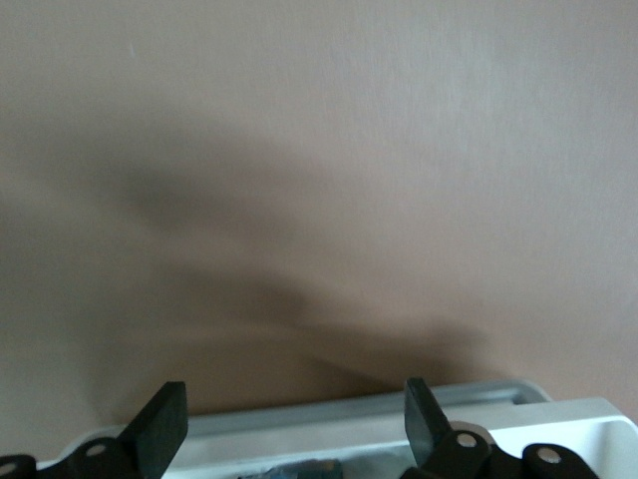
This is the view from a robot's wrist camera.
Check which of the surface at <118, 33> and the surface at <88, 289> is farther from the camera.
The surface at <88, 289>

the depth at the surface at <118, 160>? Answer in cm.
19.5 centimetres

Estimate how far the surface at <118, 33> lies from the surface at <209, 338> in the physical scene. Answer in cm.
16.4 centimetres

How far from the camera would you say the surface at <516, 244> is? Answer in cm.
21.1 centimetres

